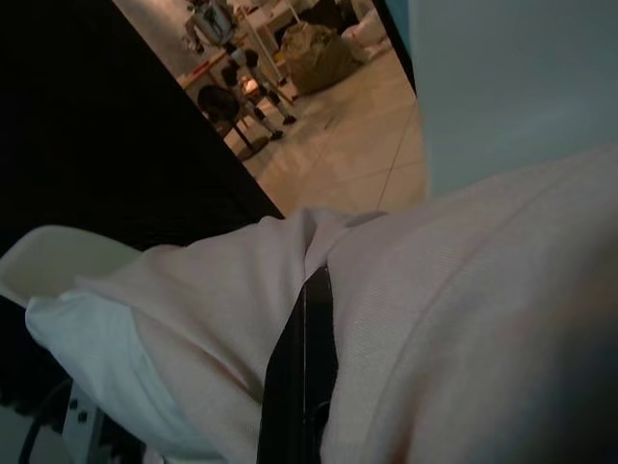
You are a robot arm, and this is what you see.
From the viewpoint of this photo, the spot at pixel (139, 292) is 12.1 cm away.
From the viewpoint of this photo, the spot at pixel (281, 222) is 14.5 cm away.
From the lens, the spot at pixel (364, 392) is about 6.3 cm away.
The range from the camera to the spot at pixel (480, 293) is 6.8 cm.
Relative to the camera, the spot at pixel (300, 299) sits at a depth of 7.9 cm.
In this image, the depth of the spot at pixel (381, 383) is roughly 6.3 cm.
From the look of it, the spot at pixel (580, 283) is 7.0 cm from the camera.
